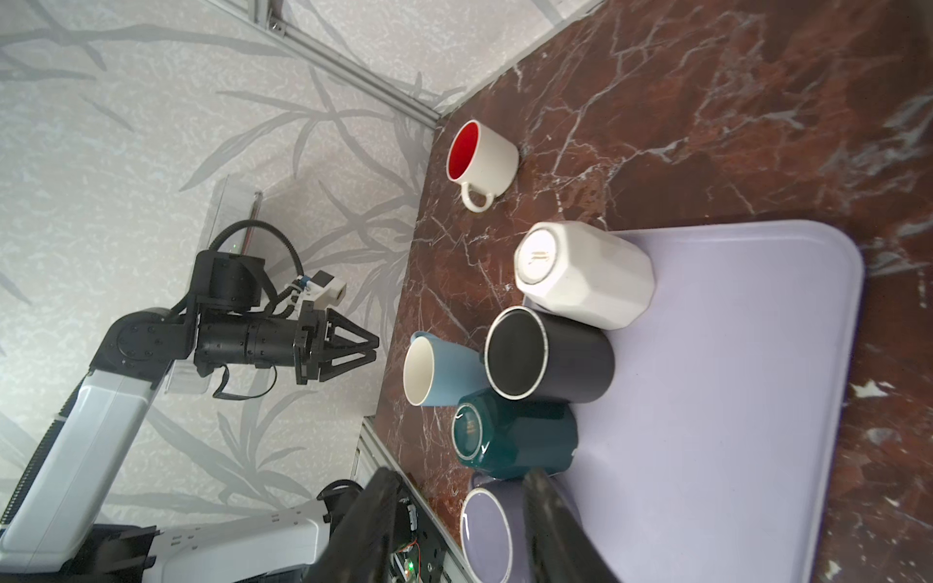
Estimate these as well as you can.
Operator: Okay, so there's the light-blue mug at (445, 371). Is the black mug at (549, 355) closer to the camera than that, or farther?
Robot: Closer
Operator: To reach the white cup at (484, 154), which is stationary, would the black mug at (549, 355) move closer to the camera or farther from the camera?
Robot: Farther
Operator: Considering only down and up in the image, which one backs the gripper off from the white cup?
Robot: Down
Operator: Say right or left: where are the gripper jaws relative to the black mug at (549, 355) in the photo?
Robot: Left
